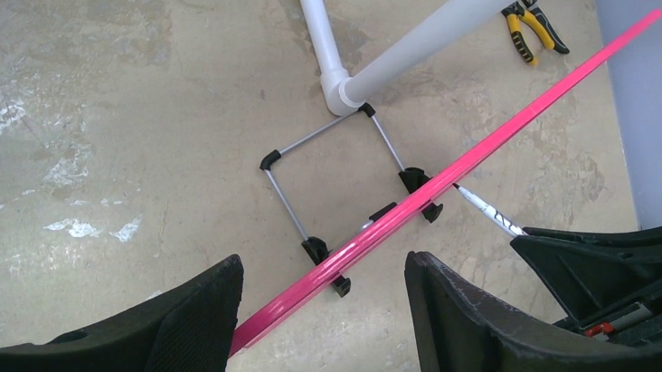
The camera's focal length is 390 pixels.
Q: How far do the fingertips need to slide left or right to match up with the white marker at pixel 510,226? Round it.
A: From here, 14 centimeters to the right.
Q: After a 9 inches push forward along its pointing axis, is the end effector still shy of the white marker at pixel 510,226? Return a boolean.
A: false
